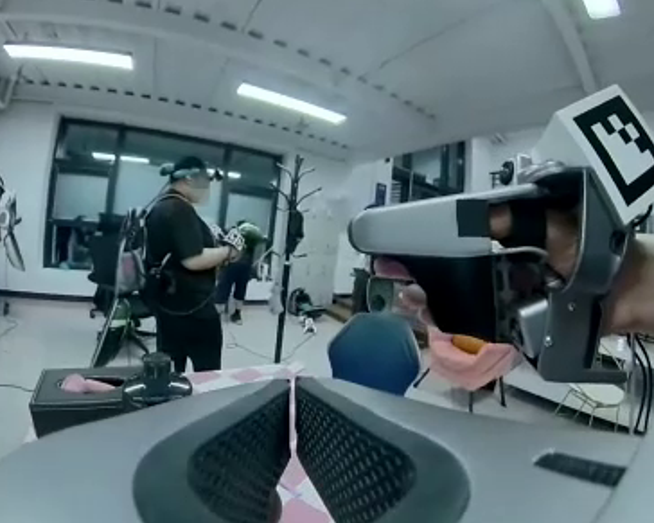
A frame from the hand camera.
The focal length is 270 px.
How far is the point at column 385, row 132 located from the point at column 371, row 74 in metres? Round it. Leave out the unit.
1.5
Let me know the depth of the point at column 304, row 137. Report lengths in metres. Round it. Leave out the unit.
4.5
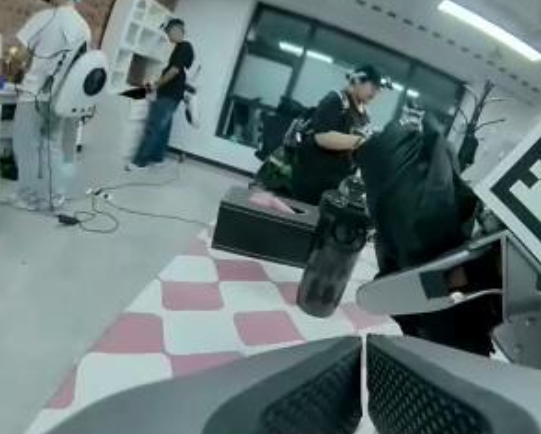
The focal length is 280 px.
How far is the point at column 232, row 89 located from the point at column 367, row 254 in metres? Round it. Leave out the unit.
4.3
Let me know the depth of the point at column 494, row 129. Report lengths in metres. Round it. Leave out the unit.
3.3
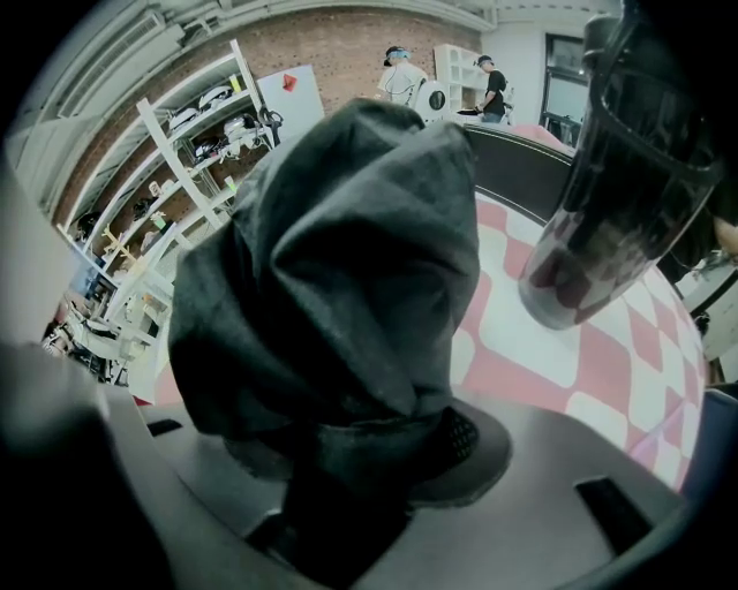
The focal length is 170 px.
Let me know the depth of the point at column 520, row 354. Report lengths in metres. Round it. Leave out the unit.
0.1
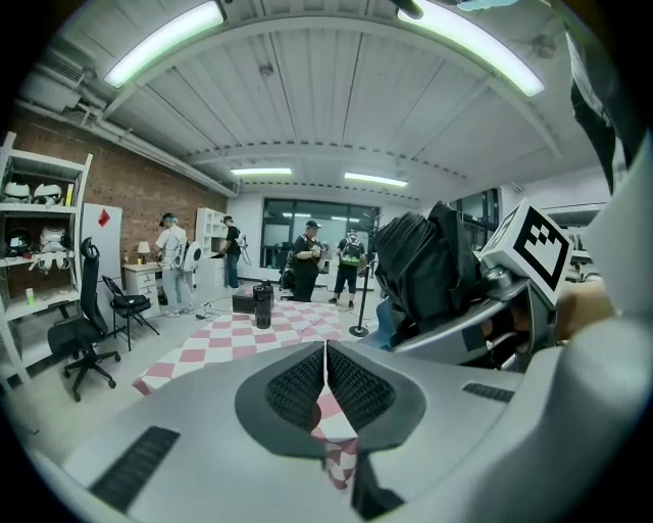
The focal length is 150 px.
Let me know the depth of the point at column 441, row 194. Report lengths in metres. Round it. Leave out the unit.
3.4
